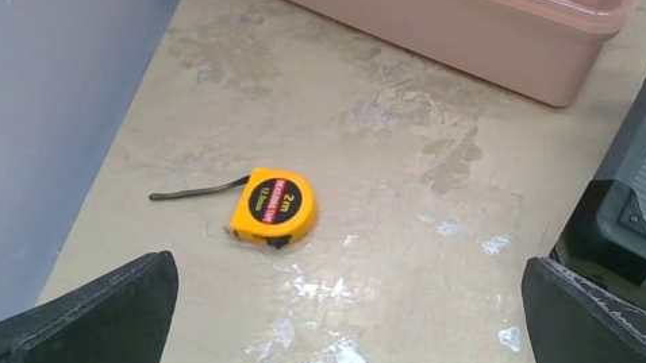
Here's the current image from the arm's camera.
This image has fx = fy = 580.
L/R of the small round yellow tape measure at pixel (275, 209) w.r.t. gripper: left
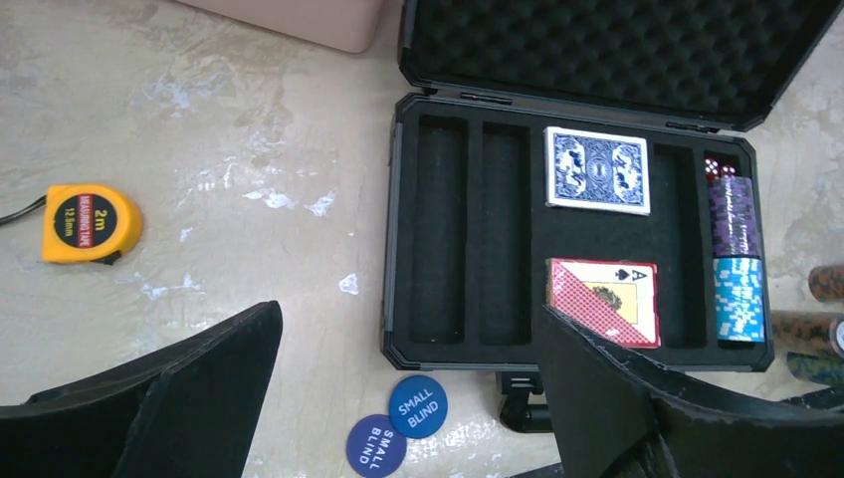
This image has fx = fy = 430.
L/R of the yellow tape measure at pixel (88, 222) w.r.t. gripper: left
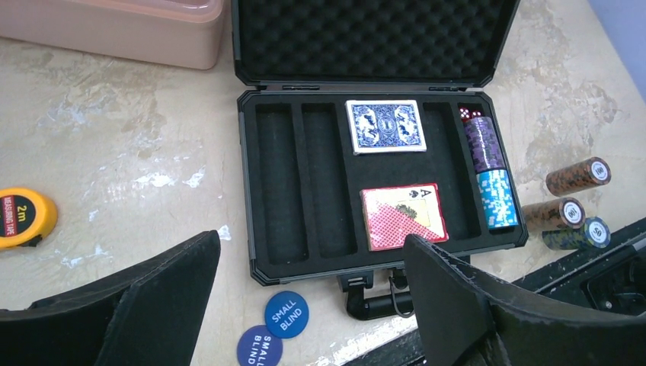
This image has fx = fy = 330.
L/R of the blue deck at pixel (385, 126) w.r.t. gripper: right
